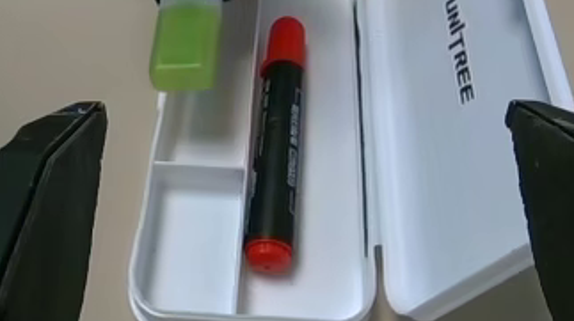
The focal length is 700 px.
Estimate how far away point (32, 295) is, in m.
0.086
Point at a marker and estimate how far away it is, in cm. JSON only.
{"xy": [269, 242], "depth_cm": 24.7}
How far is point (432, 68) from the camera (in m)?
0.269
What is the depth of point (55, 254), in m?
0.096
